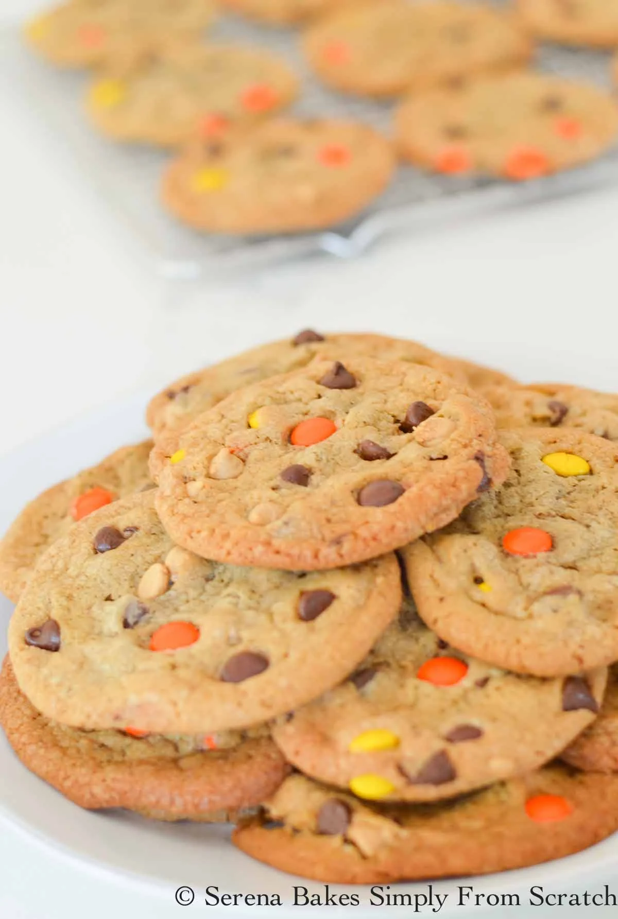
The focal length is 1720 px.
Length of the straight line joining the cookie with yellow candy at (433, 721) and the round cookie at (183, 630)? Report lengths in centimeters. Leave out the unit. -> 6.5
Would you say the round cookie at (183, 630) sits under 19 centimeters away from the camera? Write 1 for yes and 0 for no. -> 0
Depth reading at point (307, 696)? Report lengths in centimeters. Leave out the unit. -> 39.6
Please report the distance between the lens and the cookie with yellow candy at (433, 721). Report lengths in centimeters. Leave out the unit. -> 39.6
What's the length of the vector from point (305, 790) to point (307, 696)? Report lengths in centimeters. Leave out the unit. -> 2.2
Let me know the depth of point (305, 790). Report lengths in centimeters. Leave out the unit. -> 39.9
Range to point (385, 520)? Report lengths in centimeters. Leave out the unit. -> 40.8
